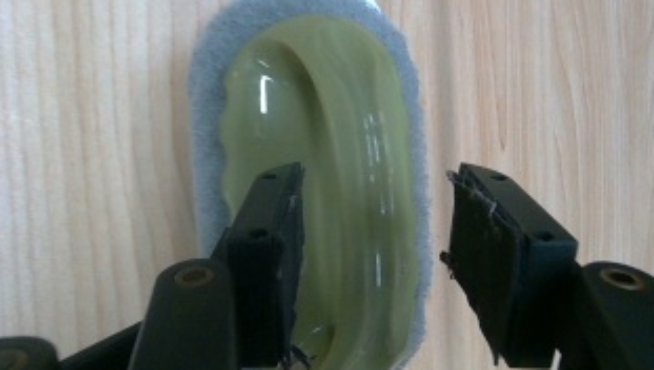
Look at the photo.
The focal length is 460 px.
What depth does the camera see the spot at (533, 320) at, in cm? 7.6
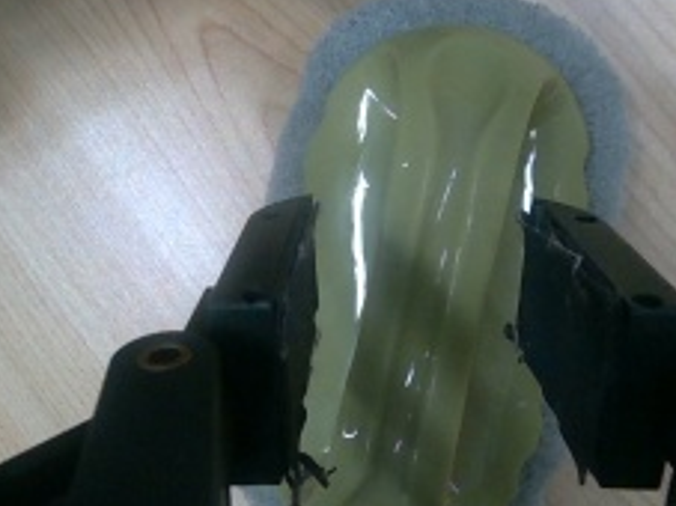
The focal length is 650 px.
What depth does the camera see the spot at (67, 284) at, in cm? 17.9
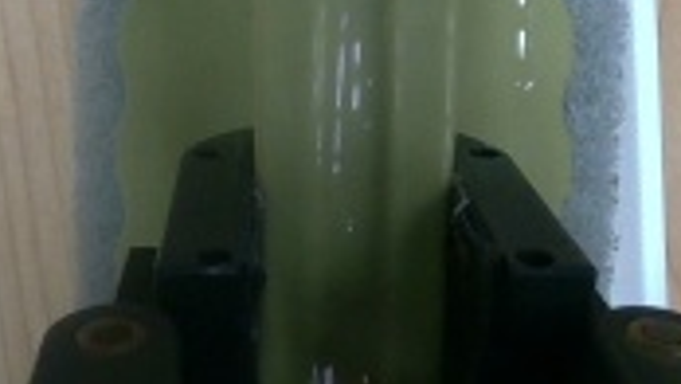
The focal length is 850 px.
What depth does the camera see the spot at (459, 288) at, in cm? 8.6
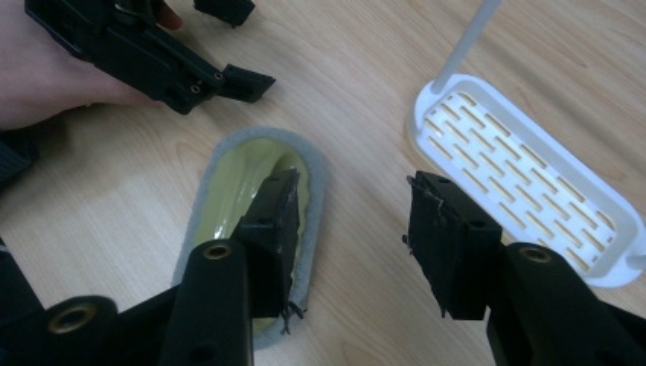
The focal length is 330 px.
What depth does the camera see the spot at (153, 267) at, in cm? 21.4
